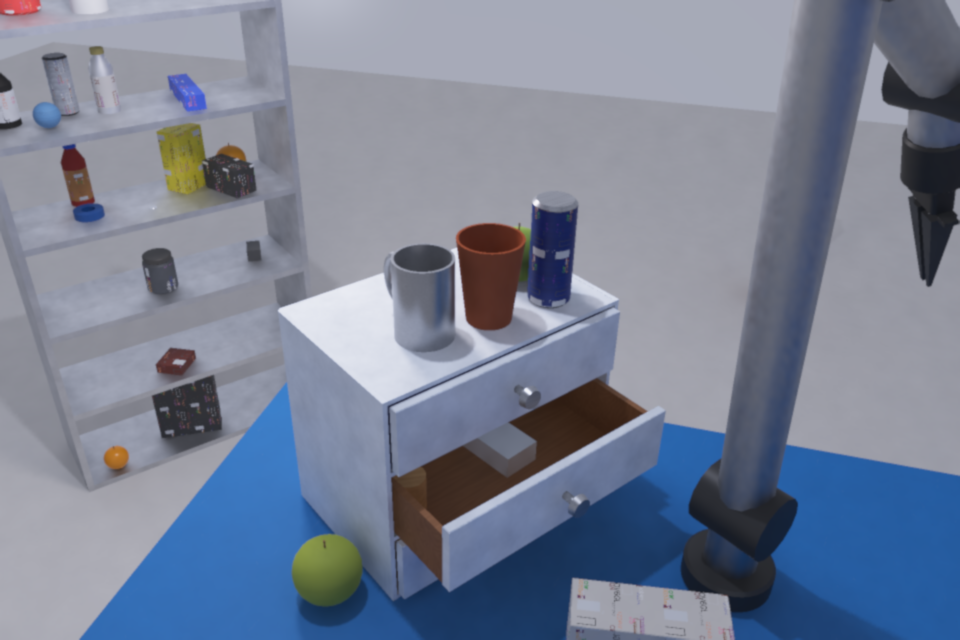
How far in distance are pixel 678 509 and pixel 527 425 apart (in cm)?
23.9

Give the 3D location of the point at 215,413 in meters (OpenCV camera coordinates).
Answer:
(-0.766, 0.271, 2.428)

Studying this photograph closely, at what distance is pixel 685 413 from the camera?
2.593 meters

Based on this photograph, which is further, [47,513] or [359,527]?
[47,513]

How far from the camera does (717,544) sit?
99.2cm

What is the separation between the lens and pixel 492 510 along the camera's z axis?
2.877 feet

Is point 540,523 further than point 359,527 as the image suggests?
No

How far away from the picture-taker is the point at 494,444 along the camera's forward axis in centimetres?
104.9

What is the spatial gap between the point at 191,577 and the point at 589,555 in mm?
498

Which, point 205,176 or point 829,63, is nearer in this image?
point 829,63

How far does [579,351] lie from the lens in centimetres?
101.2

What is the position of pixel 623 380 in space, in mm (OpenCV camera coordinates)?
(468, 197, 2735)

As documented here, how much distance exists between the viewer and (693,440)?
127.2 centimetres

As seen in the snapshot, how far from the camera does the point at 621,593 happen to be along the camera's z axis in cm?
91.0

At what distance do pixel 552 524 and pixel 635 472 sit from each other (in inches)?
5.51

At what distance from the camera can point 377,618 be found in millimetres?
988

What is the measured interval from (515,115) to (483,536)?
14.326 ft
